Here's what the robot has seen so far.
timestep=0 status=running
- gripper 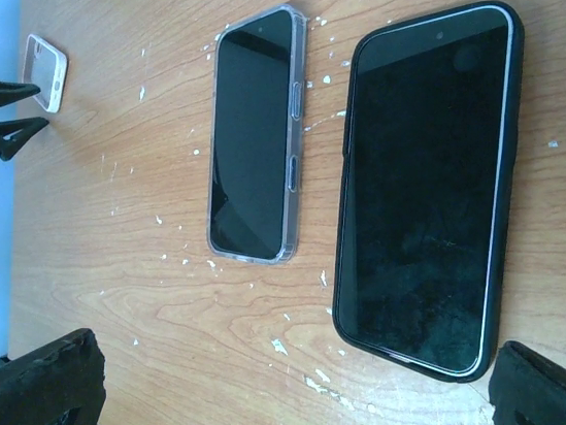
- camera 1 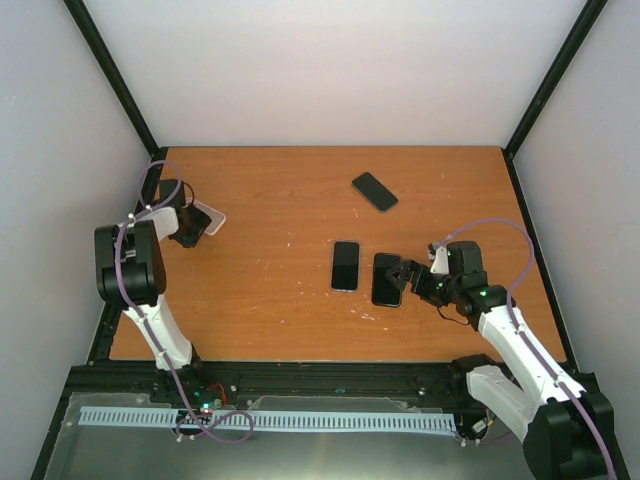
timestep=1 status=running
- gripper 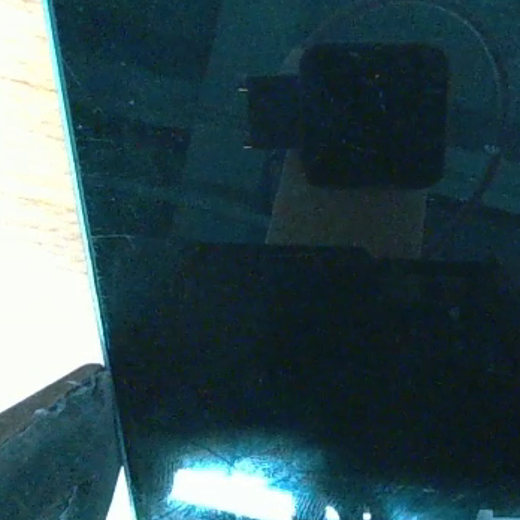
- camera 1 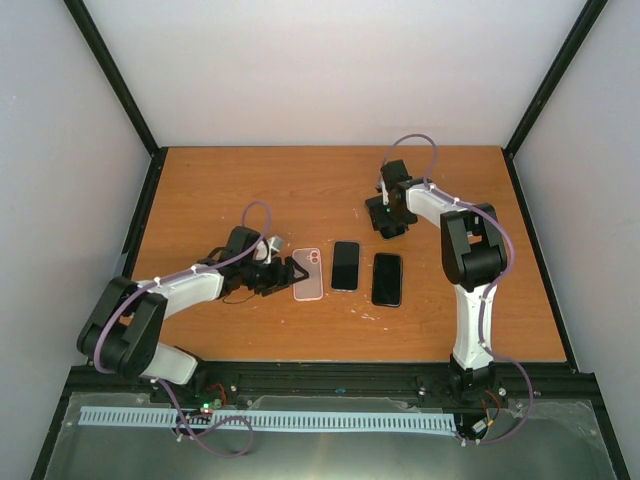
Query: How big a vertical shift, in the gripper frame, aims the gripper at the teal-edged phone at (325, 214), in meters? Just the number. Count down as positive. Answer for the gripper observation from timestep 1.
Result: -0.028
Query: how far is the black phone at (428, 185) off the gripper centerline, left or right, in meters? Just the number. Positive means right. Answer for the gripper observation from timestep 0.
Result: 0.054
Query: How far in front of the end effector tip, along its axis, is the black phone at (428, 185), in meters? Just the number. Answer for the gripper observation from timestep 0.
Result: 0.087
